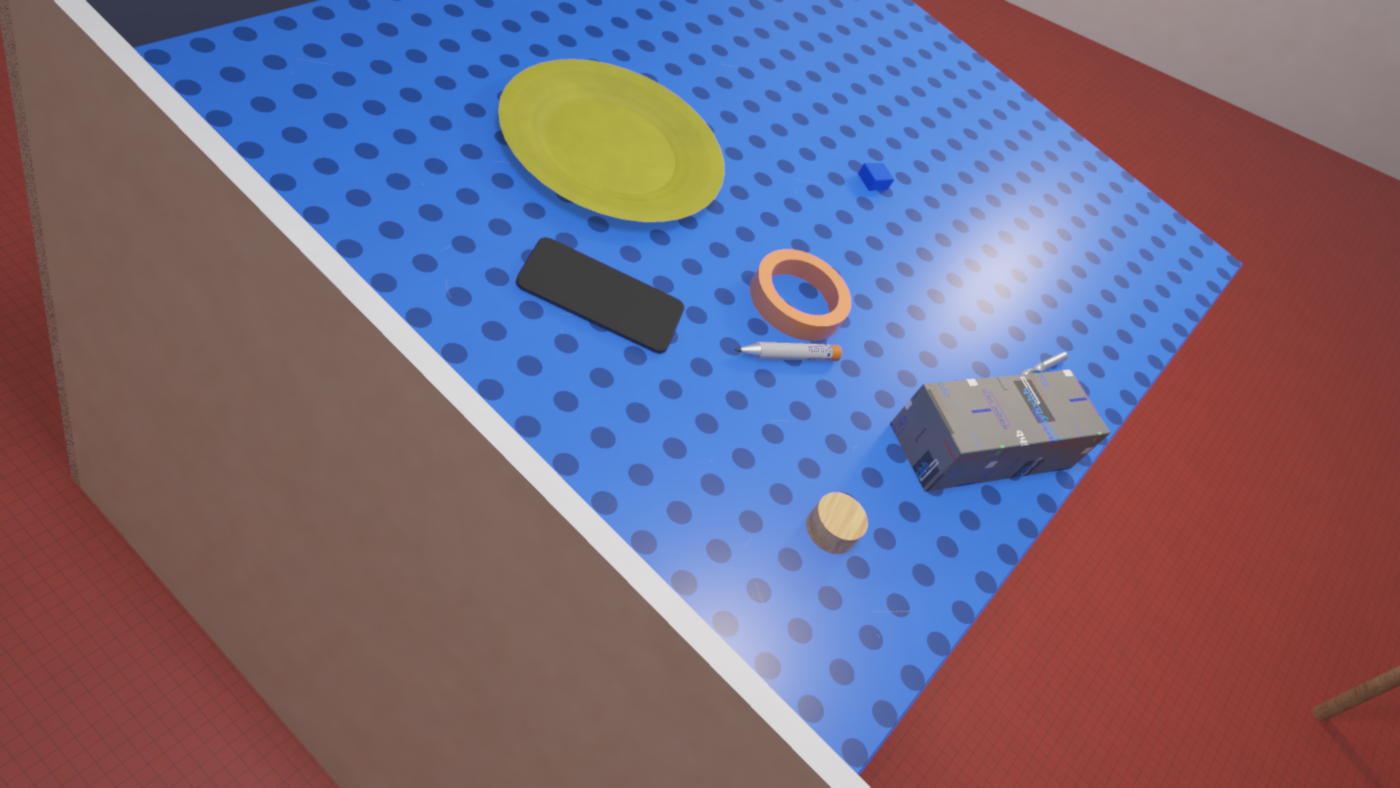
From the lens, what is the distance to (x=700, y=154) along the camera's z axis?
46.69 inches

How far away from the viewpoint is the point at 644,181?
3.732 ft

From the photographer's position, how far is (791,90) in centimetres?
135.1

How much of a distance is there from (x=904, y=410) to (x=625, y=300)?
0.944 feet

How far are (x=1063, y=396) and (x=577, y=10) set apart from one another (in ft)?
2.375

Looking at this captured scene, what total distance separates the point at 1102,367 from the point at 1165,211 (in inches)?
15.75

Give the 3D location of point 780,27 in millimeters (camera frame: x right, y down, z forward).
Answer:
(108, -490, 1433)

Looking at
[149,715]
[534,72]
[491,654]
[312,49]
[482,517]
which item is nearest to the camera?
[482,517]

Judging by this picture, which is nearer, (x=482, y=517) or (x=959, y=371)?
(x=482, y=517)

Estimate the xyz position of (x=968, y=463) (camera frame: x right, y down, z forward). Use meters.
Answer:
(0.249, 0.064, 0.994)

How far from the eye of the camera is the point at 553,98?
1.161m

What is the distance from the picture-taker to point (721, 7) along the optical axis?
4.628 ft

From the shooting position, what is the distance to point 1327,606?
2180 millimetres

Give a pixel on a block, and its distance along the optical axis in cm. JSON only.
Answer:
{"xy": [875, 176], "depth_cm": 126.9}

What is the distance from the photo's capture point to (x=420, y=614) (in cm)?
92.9

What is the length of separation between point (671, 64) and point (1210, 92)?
283.2cm

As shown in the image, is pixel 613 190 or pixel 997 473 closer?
pixel 997 473

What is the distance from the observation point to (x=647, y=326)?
3.303ft
